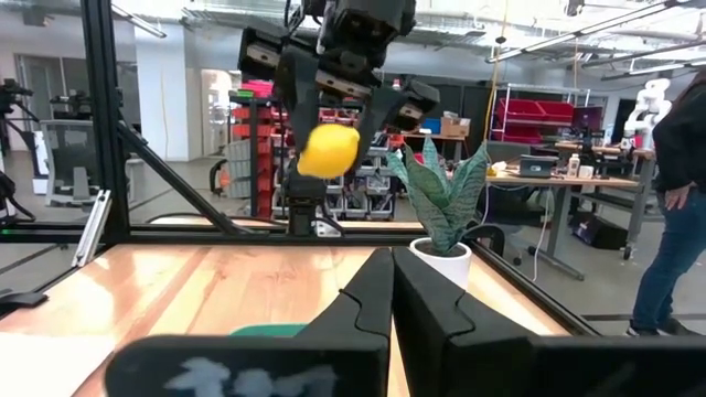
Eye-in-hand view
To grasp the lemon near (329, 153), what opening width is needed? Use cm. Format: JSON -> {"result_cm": 4.0}
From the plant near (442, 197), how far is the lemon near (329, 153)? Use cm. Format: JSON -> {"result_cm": 25.7}
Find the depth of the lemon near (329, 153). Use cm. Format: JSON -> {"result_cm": 28.4}
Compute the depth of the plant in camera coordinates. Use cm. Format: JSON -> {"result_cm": 49.5}
